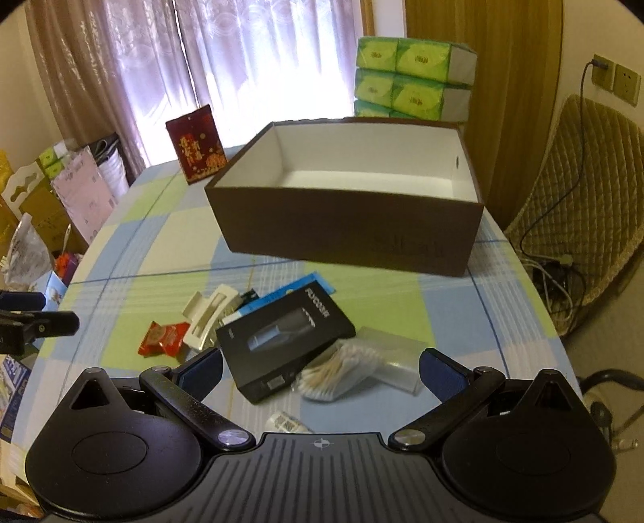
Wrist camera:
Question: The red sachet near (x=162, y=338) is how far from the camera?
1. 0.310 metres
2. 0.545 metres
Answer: 1

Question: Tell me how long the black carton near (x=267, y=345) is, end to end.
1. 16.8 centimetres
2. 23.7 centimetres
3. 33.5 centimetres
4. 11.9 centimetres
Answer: 4

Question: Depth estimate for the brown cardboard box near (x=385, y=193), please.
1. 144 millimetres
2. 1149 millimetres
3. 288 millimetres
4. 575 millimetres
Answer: 3

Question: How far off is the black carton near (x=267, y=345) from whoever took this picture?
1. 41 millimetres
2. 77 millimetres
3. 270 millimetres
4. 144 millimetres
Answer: 3

